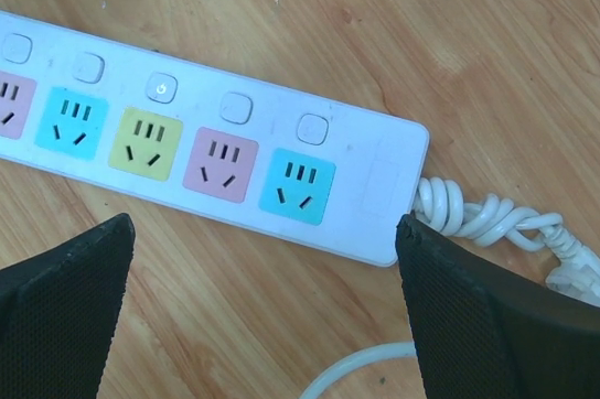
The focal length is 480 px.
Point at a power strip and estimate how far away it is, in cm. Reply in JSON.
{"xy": [288, 163], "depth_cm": 24.9}
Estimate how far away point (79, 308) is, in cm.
11.1
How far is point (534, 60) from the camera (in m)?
0.280
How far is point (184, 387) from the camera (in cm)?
27.3
